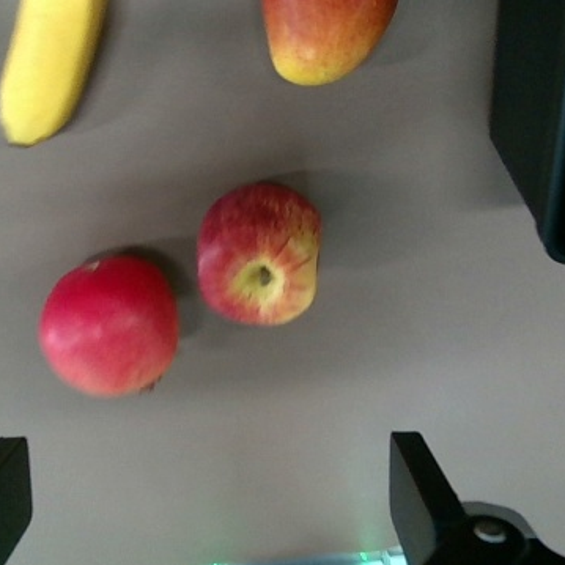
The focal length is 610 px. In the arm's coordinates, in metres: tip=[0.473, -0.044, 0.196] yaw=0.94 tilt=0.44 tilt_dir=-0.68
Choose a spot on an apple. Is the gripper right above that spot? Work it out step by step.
Apple: pixel (260, 252)
Going straight down, the gripper lands at: (239, 148)
Error right in the image ≈ 0.011 m
Error up in the image ≈ -0.028 m
Image right, in the arm's axes = (cos(yaw), sin(yaw)) = (cos(0.94), sin(0.94)) = (0.590, 0.808)
Image up, in the arm's axes = (-sin(yaw), cos(yaw)) = (-0.808, 0.590)
Move = error right · image right + error up · image up = 0.011 · (0.590, 0.808) + (-0.028) · (-0.808, 0.590) = (0.029, -0.008) m
New position = tip + move = (0.473, -0.044) + (0.029, -0.008) = (0.502, -0.052) m
Distance to move = √(0.029² + (-0.008)²) = 0.030 m
Lined up (within 0.02 m)? 0.030 ≥ 0.02, so no
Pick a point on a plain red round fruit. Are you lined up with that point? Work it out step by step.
Plain red round fruit: pixel (109, 326)
Going straight down, the gripper lands at: (239, 148)
Error right in the image ≈ -0.070 m
Error up in the image ≈ -0.076 m
Image right, in the arm's axes = (cos(yaw), sin(yaw)) = (cos(0.94), sin(0.94)) = (0.590, 0.808)
Image up, in the arm's axes = (-sin(yaw), cos(yaw)) = (-0.808, 0.590)
Move = error right · image right + error up · image up = -0.070 · (0.590, 0.808) + (-0.076) · (-0.808, 0.590) = (0.020, -0.101) m
New position = tip + move = (0.473, -0.044) + (0.020, -0.101) = (0.493, -0.145) m
Distance to move = √(0.020² + (-0.101)²) = 0.103 m
Lined up (within 0.02 m)? 0.103 ≥ 0.02, so no
